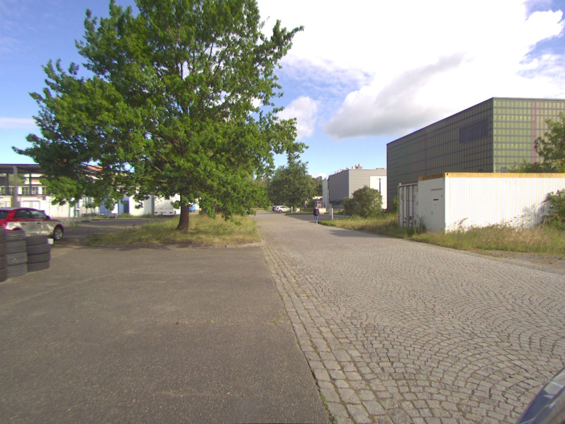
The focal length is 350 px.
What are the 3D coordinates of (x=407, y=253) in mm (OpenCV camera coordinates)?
(3861, 1220, 10874)

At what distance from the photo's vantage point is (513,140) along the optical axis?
30593 mm

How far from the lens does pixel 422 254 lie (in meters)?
10.5

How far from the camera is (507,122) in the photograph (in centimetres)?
3059

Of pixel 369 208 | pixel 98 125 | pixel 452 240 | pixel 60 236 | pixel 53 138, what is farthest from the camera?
pixel 369 208

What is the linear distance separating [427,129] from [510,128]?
11.6 meters

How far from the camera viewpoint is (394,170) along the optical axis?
50.8 metres

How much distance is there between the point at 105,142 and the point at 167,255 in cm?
557

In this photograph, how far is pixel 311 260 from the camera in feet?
32.8

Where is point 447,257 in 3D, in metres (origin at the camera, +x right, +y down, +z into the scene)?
(4.58, 1.23, 9.83)

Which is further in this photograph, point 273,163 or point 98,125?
point 273,163

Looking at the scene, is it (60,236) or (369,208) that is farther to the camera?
(369,208)

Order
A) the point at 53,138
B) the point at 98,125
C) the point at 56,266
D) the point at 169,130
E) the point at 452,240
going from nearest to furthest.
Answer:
1. the point at 56,266
2. the point at 98,125
3. the point at 169,130
4. the point at 452,240
5. the point at 53,138

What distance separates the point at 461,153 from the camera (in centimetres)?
3524

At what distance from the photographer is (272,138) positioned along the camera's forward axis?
14990mm

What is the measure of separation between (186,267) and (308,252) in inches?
172

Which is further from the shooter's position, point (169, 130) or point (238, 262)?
point (169, 130)

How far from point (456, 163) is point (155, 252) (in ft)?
110

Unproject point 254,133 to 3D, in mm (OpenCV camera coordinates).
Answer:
(-1160, -3112, 14420)

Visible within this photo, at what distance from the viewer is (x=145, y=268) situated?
8423mm

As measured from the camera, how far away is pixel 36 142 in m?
11.9

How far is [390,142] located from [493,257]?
44852 millimetres

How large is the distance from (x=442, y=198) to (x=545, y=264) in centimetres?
730
